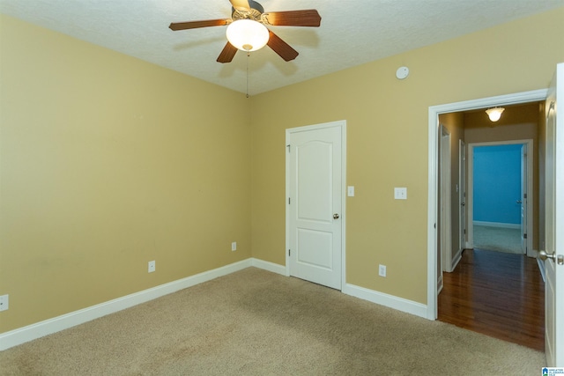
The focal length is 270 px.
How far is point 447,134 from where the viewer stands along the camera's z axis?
157 inches

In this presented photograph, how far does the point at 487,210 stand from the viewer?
823 cm

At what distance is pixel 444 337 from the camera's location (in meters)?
2.36

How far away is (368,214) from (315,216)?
0.75 m

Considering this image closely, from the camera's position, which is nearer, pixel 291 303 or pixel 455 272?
pixel 291 303

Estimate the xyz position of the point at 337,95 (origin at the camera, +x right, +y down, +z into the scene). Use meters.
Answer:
(0.67, -1.13, 3.34)

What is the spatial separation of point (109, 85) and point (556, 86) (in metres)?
3.54

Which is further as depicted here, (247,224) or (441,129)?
(247,224)

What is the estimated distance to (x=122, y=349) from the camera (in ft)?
7.27

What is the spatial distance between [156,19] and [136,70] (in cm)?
91

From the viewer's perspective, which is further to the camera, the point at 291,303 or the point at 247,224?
the point at 247,224

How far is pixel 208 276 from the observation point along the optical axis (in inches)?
146

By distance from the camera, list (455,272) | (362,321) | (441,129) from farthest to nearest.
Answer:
(455,272), (441,129), (362,321)

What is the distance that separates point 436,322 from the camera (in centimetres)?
261

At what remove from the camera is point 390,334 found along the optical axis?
2.41 meters

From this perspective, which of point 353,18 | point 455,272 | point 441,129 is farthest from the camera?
point 455,272

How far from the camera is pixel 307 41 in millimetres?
2609

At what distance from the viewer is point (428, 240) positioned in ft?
8.89

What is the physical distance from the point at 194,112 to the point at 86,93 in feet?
3.84

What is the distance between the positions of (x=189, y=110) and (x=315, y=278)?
2.73 m

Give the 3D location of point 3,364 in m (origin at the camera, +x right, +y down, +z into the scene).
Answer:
(-2.05, 1.30, 2.01)

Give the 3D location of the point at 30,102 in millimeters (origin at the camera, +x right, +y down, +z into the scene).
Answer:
(-2128, -723, 2312)

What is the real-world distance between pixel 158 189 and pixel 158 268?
3.02ft
